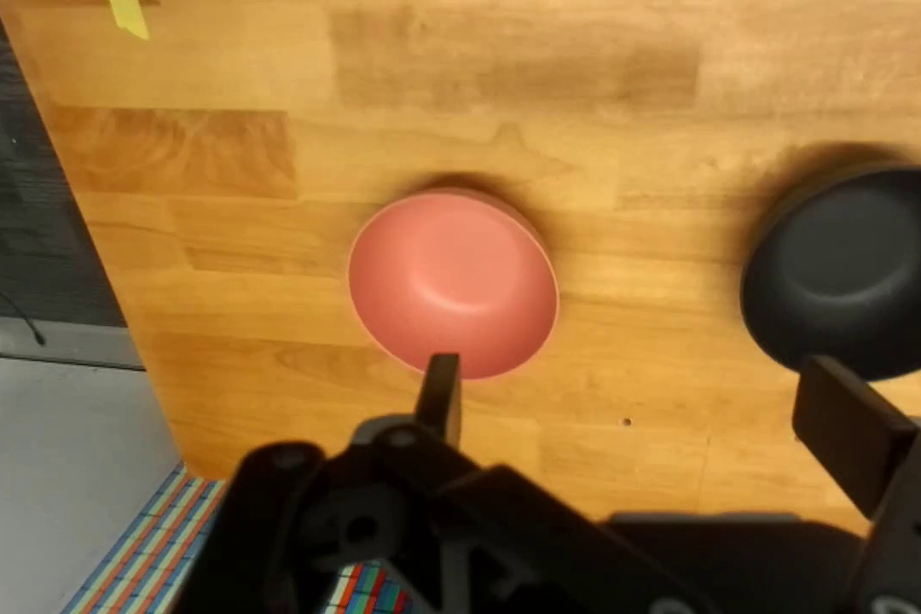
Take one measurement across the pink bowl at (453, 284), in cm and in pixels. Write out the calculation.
Actual size ≈ 16.9 cm
Opposite edges: (349, 284), (556, 284)
Size in pixels = 556 - 349 = 207 px
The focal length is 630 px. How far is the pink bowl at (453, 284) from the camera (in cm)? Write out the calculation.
Depth = focal length · actual size / size in pixels = 630 · 16.9 / 207 = 51.4 cm
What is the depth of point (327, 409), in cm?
67.7
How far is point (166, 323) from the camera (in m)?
0.649
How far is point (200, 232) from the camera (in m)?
0.579
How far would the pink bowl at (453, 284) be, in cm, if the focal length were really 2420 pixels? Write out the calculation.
Depth = focal length · actual size / size in pixels = 2420 · 16.9 / 207 = 197.6 cm
